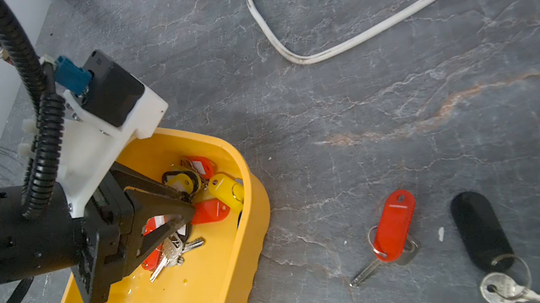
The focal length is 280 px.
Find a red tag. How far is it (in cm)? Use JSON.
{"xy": [400, 206], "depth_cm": 19.4}
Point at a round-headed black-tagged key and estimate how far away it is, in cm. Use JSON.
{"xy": [475, 218], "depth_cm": 17.8}
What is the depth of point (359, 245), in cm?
21.0
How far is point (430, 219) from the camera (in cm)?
19.3
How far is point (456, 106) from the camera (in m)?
0.20
